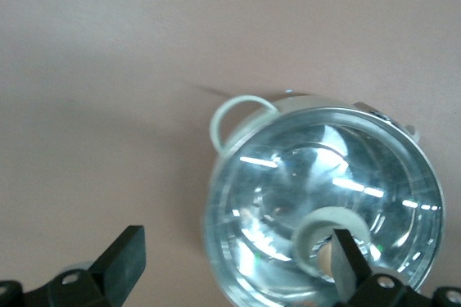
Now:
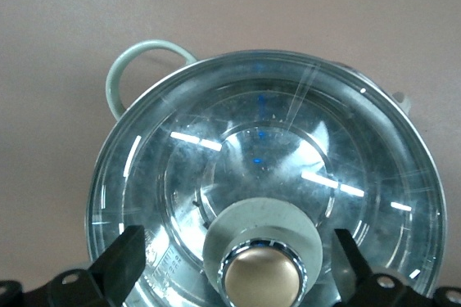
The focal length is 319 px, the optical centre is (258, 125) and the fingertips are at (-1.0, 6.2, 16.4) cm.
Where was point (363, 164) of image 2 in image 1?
[382, 172]
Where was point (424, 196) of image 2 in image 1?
[428, 195]
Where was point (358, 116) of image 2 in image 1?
[376, 139]
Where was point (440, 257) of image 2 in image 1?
[439, 240]
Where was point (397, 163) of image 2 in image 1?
[408, 172]
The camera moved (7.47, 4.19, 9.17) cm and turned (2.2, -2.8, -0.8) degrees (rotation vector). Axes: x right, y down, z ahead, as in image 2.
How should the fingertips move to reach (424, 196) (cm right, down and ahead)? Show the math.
In image 1: (428, 195)
Lens distortion: small, but the point shifts too little to triangulate reliably
Estimated depth ~ 20.8 cm
Right of the camera = (x - centre x) * depth / focal length = (424 - 258) * 20.8 / 319 = 10.8 cm
Down from the camera = (y - centre y) * depth / focal length = (196 - 125) * 20.8 / 319 = 4.6 cm
Offset = (right, down, depth) - fingertips = (10.8, 4.6, 20.8) - (-1.0, 6.2, 16.4) = (11.8, -1.6, 4.4) cm
Between the fingers? no
